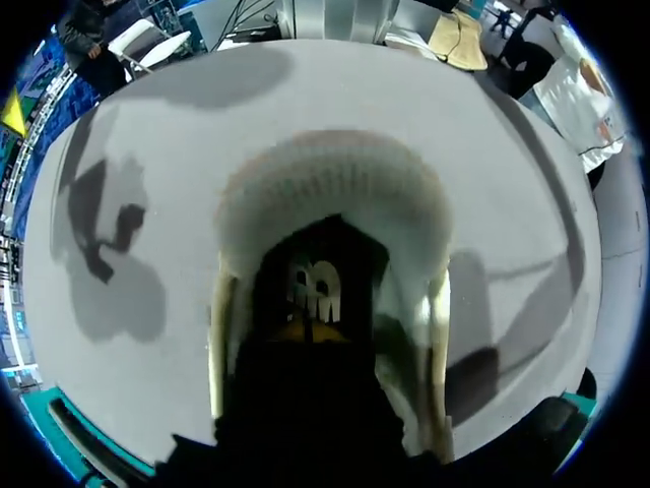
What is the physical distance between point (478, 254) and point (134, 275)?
0.300 meters

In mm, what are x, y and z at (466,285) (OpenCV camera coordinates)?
(121, 34, 143)

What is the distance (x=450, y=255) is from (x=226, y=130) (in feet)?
0.705

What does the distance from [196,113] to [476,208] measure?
0.936ft

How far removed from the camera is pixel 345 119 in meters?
0.163

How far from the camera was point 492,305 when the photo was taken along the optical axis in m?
0.141

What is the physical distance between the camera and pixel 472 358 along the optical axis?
13.4cm

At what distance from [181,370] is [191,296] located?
67 mm

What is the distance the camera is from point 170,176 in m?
0.151

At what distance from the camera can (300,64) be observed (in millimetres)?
177

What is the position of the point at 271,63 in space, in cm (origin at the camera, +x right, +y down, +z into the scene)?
(-5.4, -20.5, 17.7)

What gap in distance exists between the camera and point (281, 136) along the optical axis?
0.158 meters

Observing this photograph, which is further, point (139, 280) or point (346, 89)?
point (346, 89)

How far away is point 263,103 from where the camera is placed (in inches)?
6.49

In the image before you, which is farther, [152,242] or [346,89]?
[346,89]

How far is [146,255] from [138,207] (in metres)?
0.048

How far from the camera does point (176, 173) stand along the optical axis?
15.1 cm

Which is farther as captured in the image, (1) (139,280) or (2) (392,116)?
(2) (392,116)

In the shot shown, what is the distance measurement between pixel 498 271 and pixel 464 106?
0.198m

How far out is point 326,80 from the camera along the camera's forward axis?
0.566 feet

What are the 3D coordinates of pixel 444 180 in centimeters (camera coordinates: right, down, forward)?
(10.8, -5.4, 15.7)
